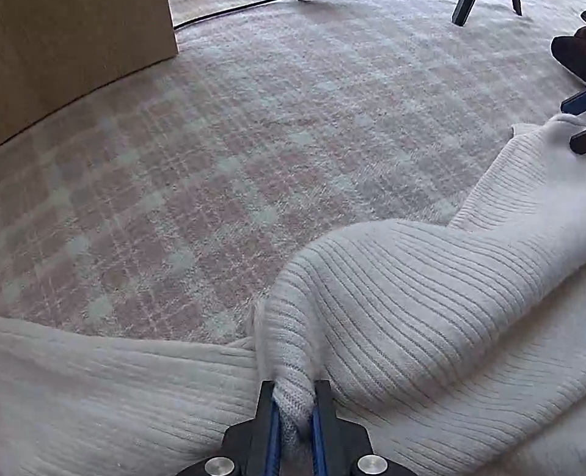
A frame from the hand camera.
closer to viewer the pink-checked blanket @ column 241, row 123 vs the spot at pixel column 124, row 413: The spot at pixel column 124, row 413
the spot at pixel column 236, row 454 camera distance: 7.7 cm
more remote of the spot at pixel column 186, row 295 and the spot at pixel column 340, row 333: The spot at pixel column 186, row 295
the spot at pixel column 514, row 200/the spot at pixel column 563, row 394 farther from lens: The spot at pixel column 514, row 200
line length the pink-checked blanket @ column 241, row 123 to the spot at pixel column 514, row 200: 15.5 cm
